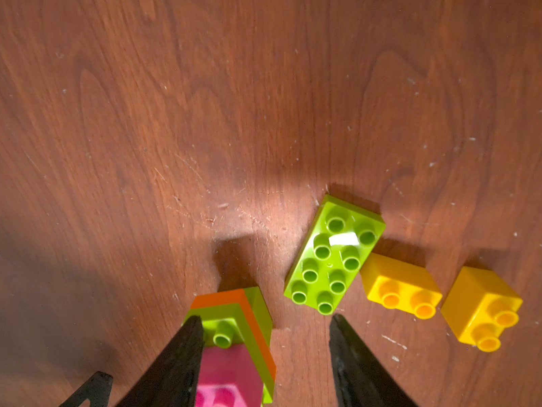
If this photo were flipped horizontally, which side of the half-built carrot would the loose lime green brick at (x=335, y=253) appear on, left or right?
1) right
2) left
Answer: 2) left
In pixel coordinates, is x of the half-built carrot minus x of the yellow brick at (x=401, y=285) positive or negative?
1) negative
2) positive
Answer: 1) negative
